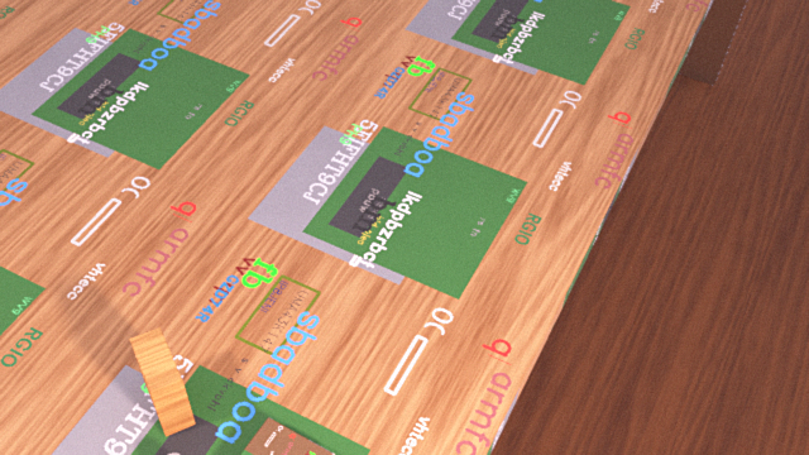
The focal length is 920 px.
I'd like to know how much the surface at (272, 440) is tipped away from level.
~0 degrees.
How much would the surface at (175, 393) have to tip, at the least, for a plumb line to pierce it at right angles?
~90 degrees.
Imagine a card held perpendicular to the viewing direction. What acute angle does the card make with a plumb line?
~50 degrees.
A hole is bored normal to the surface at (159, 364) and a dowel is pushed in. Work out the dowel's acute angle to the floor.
~90 degrees.
